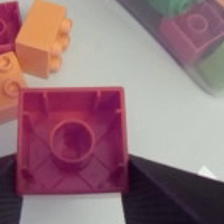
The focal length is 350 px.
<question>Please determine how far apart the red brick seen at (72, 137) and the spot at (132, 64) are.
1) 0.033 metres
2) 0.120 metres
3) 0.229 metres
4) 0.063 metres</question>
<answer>2) 0.120 metres</answer>
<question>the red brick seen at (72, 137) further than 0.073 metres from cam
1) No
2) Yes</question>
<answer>2) Yes</answer>
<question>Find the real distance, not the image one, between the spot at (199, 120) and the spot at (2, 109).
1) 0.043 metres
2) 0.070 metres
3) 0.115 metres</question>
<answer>3) 0.115 metres</answer>
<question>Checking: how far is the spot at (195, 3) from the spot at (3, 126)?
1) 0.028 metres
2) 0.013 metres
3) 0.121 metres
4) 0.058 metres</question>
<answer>3) 0.121 metres</answer>
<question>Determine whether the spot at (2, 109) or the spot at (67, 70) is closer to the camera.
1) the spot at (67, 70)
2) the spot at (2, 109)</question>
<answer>2) the spot at (2, 109)</answer>
